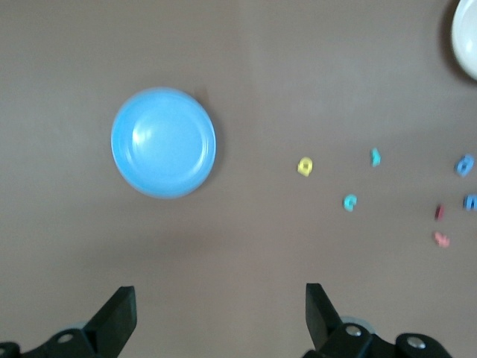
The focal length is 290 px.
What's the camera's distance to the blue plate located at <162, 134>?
Close to 55.7 centimetres.
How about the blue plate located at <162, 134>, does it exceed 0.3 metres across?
no
